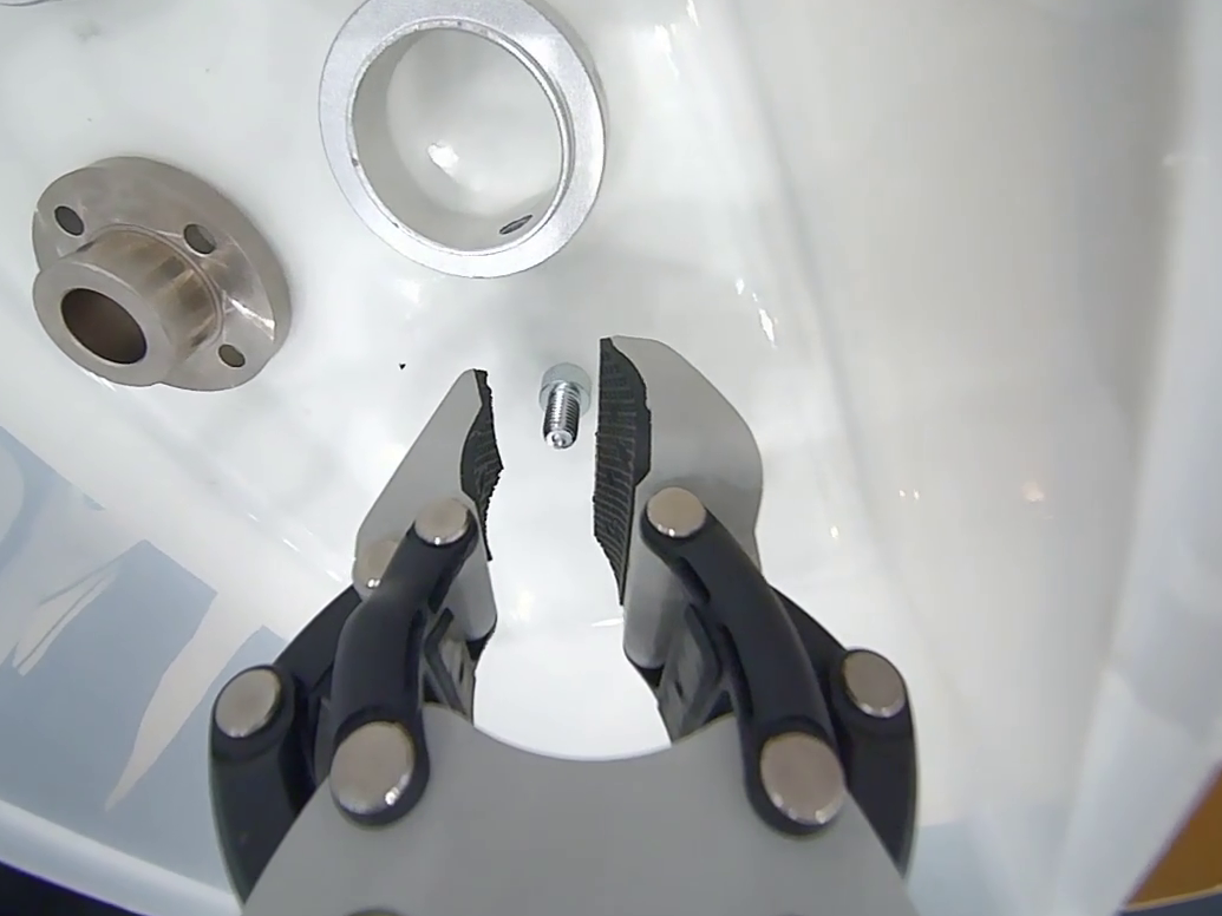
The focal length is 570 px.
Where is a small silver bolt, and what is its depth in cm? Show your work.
Location: (557, 407)
Edges: (564, 362), (564, 449)
Size in pixels = 449 - 362 = 87 px
Actual size: about 2.1 cm
Depth = focal length * actual size / size in pixels = 570 * 2.1 / 87 = 13.8 cm
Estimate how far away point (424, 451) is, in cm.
10.3
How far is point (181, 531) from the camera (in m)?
0.198
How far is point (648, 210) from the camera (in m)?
0.115
